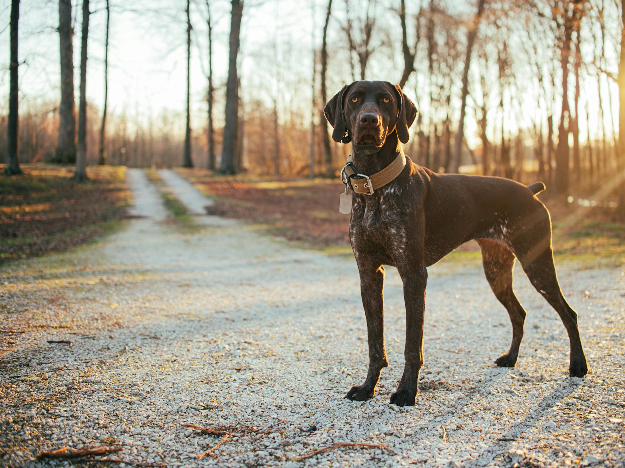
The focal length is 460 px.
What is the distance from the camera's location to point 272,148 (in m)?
54.6

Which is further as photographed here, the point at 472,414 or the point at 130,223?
the point at 130,223

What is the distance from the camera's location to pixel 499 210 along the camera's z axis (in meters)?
3.81

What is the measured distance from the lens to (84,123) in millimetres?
18870

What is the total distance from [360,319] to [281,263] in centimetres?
406

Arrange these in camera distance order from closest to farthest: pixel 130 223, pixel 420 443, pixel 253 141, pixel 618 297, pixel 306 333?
pixel 420 443 → pixel 306 333 → pixel 618 297 → pixel 130 223 → pixel 253 141

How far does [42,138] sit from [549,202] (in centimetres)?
2131

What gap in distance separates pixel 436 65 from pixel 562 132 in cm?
1351

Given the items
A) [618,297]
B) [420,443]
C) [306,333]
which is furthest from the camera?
[618,297]

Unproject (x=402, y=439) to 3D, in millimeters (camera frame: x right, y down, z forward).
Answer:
(566, 1285, 2830)

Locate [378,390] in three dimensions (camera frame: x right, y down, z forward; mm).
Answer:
(516, 1229, 3565)

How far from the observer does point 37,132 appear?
14.3 m

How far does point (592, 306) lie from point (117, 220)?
12625 millimetres

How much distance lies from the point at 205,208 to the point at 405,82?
1130cm

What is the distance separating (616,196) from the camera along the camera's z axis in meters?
24.4

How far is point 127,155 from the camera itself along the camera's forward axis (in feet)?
206

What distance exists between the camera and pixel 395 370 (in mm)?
3978

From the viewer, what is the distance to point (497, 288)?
423cm

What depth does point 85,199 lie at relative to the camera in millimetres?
16802

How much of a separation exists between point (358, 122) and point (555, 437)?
2.35 meters

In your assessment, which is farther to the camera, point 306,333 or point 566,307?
point 306,333

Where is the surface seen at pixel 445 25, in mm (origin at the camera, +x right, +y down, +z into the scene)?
(7896, -12386, 26716)

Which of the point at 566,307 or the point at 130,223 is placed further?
the point at 130,223
